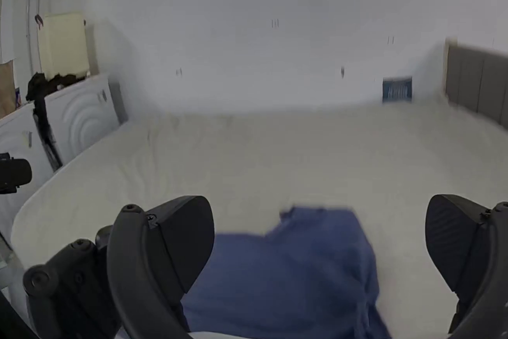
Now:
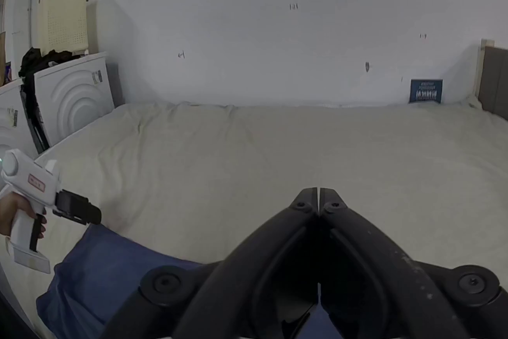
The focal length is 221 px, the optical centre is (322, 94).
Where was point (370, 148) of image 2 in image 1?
[343, 141]
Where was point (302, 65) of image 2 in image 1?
[286, 75]
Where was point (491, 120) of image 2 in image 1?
[454, 111]
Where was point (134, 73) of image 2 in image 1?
[135, 91]
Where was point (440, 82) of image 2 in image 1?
[409, 80]
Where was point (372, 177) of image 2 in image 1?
[343, 162]
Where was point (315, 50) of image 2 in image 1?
[296, 60]
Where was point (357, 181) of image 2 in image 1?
[331, 166]
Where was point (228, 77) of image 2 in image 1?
[223, 89]
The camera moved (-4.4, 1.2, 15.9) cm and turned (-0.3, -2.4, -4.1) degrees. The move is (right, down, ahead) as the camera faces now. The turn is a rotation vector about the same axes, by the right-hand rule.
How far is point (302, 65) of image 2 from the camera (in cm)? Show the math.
In image 1: (286, 75)
Lens distortion: small
Corrected for the turn = (286, 75) rotated by (0.3, 2.4, 4.1) degrees = (297, 72)
Parallax in y = 72 − 65 = 7 px, too small to triangulate
Depth ≈ 103.2 cm
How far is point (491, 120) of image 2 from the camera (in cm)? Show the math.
In image 1: (454, 111)
Lens distortion: too large to triangulate
Depth ≈ 73.0 cm
